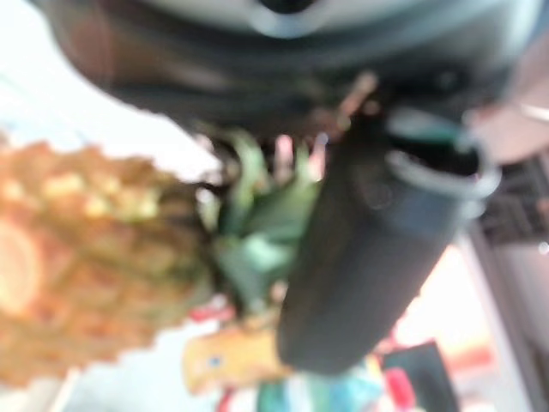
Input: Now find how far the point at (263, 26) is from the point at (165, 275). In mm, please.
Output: I'd say 85 millimeters.
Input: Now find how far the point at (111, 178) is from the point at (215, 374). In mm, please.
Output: I'd say 239 millimeters.
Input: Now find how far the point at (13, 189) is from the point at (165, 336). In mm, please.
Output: I'd say 204 millimeters.
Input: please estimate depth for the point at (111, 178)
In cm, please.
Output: The depth is 9.6 centimeters.
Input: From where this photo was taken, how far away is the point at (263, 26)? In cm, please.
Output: Its depth is about 4.2 centimeters.
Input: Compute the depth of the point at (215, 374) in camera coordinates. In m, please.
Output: I'd estimate 0.262 meters.
